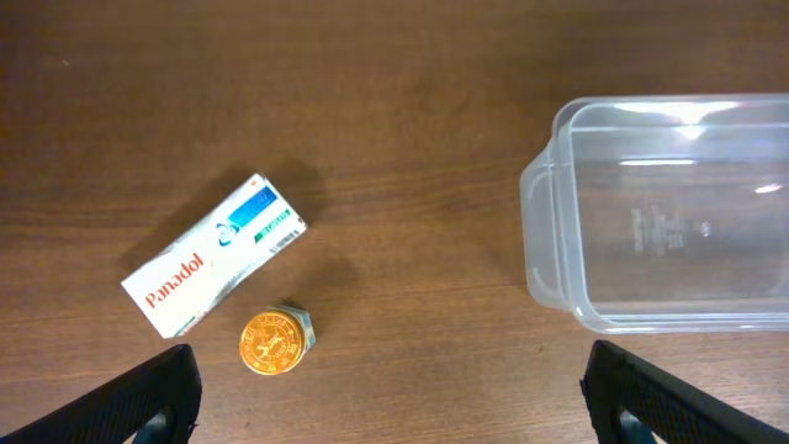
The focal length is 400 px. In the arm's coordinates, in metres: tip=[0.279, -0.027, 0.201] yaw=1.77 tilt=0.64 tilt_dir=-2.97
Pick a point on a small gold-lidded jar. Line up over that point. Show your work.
Small gold-lidded jar: at (277, 337)
Where the gripper would land: (387, 318)
Offset right in the picture ≈ -0.068 m
Offset up in the picture ≈ -0.009 m
Picture right, in the arm's axes = (cos(yaw), sin(yaw)) = (cos(1.77), sin(1.77)) = (-0.198, 0.980)
Picture up, in the arm's axes = (-sin(yaw), cos(yaw)) = (-0.980, -0.198)
Move = offset right × picture right + offset up × picture up = -0.068 × (-0.198, 0.980) + (-0.009) × (-0.980, -0.198) = (0.022, -0.065) m
Target = tip + move = (0.279, -0.027) + (0.022, -0.065) = (0.301, -0.092) m
Distance to move = √(0.022² + (-0.065)²) = 0.069 m
Lined up to begin with (within 0.02 m)? 0.069 ≥ 0.02, so no
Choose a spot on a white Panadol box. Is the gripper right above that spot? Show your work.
White Panadol box: at (176, 287)
Where the gripper would land: (387, 318)
Offset right in the picture ≈ -0.143 m
Offset up in the picture ≈ 0.021 m
Picture right, in the arm's axes = (cos(yaw), sin(yaw)) = (cos(1.77), sin(1.77)) = (-0.198, 0.980)
Picture up, in the arm's axes = (-sin(yaw), cos(yaw)) = (-0.980, -0.198)
Move = offset right × picture right + offset up × picture up = -0.143 × (-0.198, 0.980) + 0.021 × (-0.980, -0.198) = (0.008, -0.144) m
Target = tip + move = (0.279, -0.027) + (0.008, -0.144) = (0.287, -0.171) m
Distance to move = √(0.008² + (-0.144)²) = 0.144 m
Lined up (within 0.02 m)? 0.144 ≥ 0.02, so no
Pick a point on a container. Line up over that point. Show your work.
Container: at (656, 179)
Where the gripper would land: (387, 318)
Offset right in the picture ≈ 0.219 m
Offset up in the picture ≈ 0.114 m
Picture right, in the arm's axes = (cos(yaw), sin(yaw)) = (cos(1.77), sin(1.77)) = (-0.198, 0.980)
Picture up, in the arm's axes = (-sin(yaw), cos(yaw)) = (-0.980, -0.198)
Move = offset right × picture right + offset up × picture up = 0.219 × (-0.198, 0.980) + 0.114 × (-0.980, -0.198) = (-0.155, 0.192) m
Target = tip + move = (0.279, -0.027) + (-0.155, 0.192) = (0.124, 0.165) m
Distance to move = √((-0.155)² + 0.192²) = 0.247 m
Lined up to begin with (within 0.02 m)? 0.247 ≥ 0.02, so no
